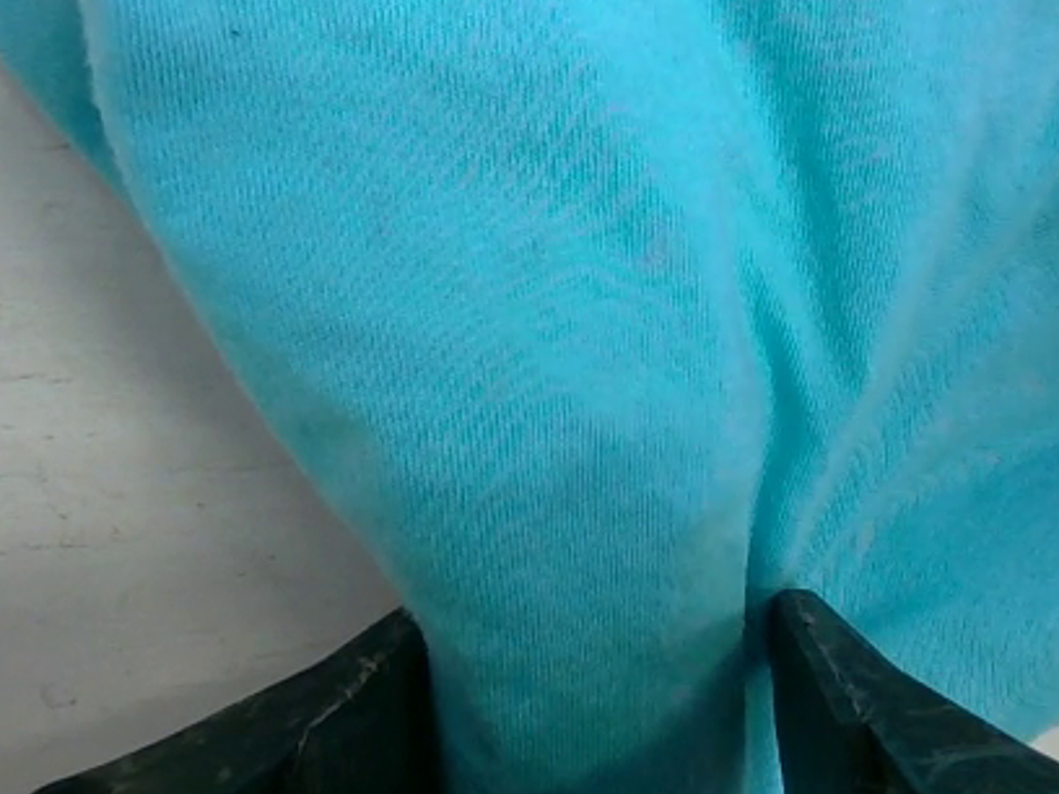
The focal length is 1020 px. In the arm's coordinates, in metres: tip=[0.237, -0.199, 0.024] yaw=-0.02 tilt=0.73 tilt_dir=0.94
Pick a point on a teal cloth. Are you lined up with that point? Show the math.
Teal cloth: at (673, 304)
Going straight down, the gripper lands at: (616, 609)
Error right in the image ≈ -0.005 m, ignoring height (the point only appears right of the landing spot because of the viewpoint)
Error up in the image ≈ 0.048 m
Image right, in the arm's axes = (cos(yaw), sin(yaw)) = (cos(-0.02), sin(-0.02)) = (1.000, -0.020)
Image up, in the arm's axes = (-sin(yaw), cos(yaw)) = (0.020, 1.000)
Move = error right × image right + error up × image up = -0.005 × (1.000, -0.020) + 0.048 × (0.020, 1.000) = (-0.004, 0.048) m
Target = tip + move = (0.237, -0.199) + (-0.004, 0.048) = (0.233, -0.151) m
Length of the move = √((-0.004)² + 0.048²) = 0.048 m
Lined up (within 0.02 m)? 0.048 ≥ 0.02, so no
